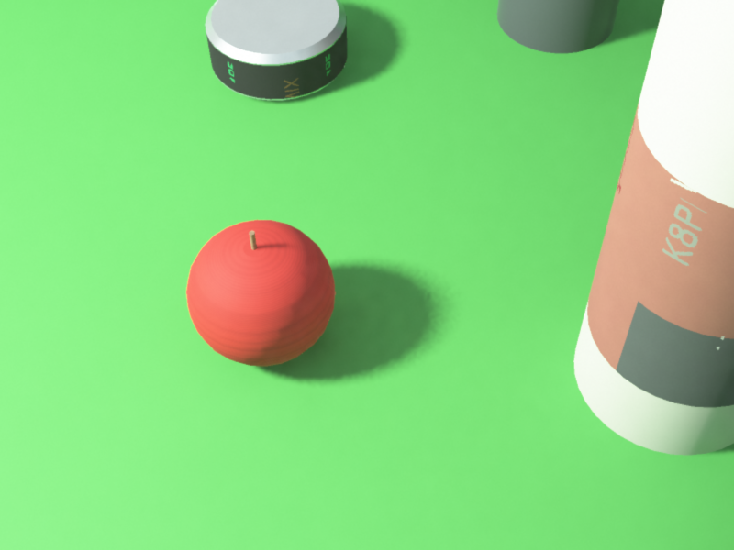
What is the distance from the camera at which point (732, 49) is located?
28.6 centimetres

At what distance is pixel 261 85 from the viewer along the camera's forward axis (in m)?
0.581

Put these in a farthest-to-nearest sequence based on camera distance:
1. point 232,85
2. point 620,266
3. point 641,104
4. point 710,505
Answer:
point 232,85 > point 710,505 > point 620,266 > point 641,104

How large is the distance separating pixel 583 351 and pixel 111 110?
1.046 ft

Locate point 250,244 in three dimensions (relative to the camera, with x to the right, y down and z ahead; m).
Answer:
(-0.051, -0.014, 0.433)

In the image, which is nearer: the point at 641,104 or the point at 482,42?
the point at 641,104

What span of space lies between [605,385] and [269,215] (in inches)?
8.03

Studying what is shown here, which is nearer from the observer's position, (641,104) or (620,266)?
(641,104)

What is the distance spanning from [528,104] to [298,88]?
13.8 cm

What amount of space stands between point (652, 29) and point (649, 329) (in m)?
0.313

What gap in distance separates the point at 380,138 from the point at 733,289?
0.878ft

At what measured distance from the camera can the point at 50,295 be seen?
19.77 inches

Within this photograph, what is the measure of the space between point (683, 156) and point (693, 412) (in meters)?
0.135

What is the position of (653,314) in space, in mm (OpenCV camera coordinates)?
(110, 15, 380)

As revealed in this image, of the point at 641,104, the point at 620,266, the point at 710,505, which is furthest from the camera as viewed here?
the point at 710,505

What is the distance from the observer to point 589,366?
44.2 centimetres

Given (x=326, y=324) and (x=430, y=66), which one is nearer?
(x=326, y=324)

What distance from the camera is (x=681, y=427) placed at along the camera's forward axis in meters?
0.422

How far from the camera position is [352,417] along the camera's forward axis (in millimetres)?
454

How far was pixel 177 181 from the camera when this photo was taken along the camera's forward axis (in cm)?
55.2

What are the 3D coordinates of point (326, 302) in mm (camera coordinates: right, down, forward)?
(-18, 12, 447)

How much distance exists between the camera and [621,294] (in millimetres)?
391

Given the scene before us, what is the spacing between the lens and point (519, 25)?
0.616m
